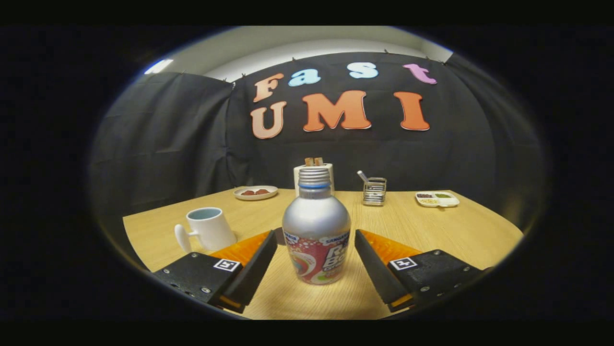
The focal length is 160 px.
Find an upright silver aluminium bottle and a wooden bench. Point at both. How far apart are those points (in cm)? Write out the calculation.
Upright silver aluminium bottle: at (316, 230), depth ≈ 13.4 cm
Wooden bench: at (431, 230), depth ≈ 28.2 cm
Gap across the image ≈ 30.6 cm
Depth gap = 28.2 − 13.4 = 14.8 cm
Straight-line distance = √(gap across the image² + depth gap²) = √(30.6² + 14.8²) = 34.0 cm
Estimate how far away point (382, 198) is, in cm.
51.9
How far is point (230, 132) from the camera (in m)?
0.963
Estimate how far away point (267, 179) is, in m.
1.009
